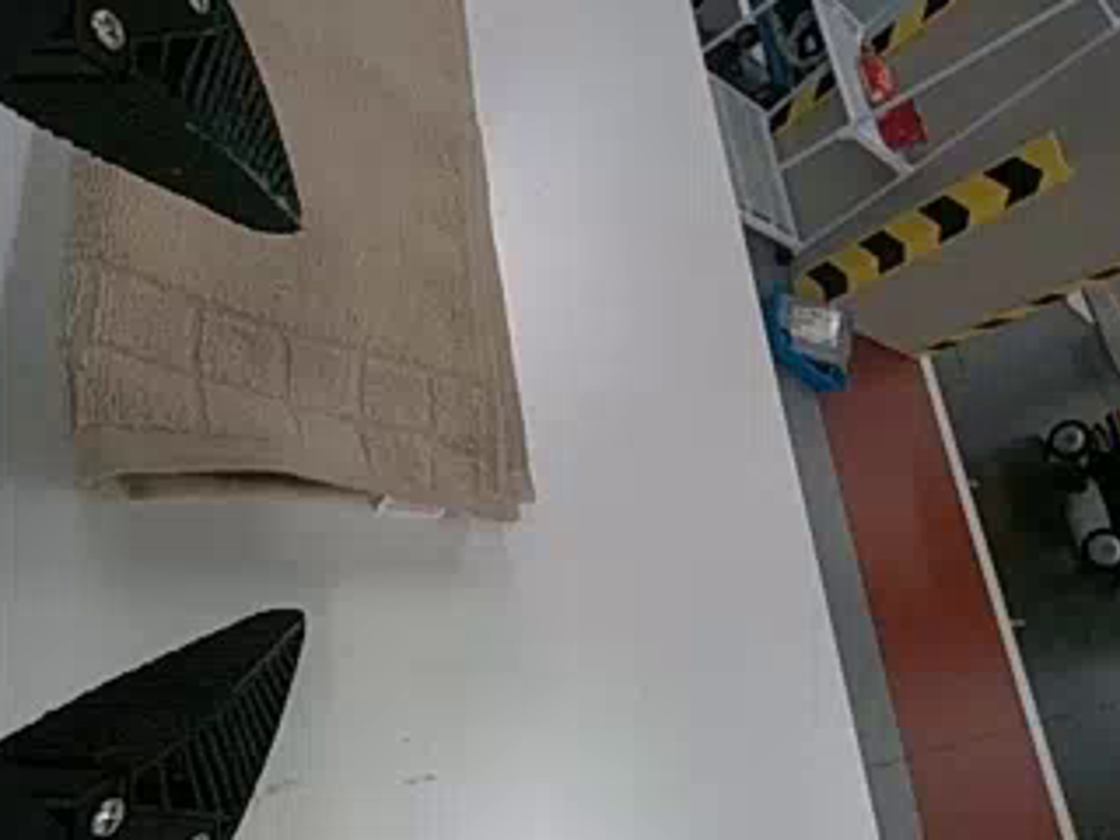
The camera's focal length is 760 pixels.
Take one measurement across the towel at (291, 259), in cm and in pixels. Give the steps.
True size ≈ 16.9 cm
Edge pixels: (68, 259), (495, 259)
Size in pixels = 495 - 68 = 427 px
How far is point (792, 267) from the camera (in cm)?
241.2
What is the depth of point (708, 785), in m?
0.34
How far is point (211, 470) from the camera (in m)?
0.24
